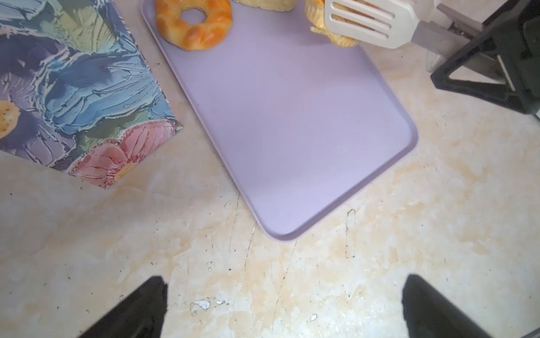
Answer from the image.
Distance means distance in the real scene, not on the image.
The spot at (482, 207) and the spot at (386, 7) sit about 12.4 inches from each other.
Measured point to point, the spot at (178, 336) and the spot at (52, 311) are 4.9 inches apart.
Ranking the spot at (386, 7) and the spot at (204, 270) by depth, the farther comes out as the spot at (204, 270).
